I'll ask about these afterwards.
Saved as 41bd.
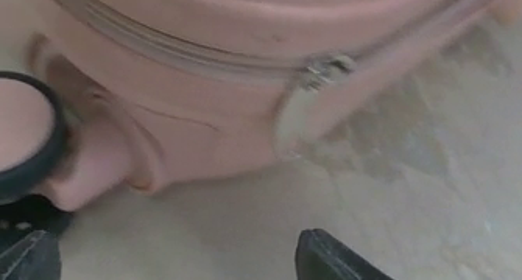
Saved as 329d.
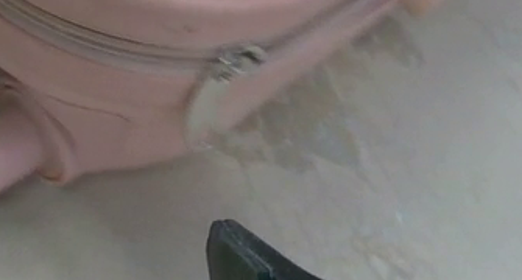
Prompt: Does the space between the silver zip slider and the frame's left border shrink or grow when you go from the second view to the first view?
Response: grow

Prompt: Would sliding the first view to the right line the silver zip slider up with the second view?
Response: no

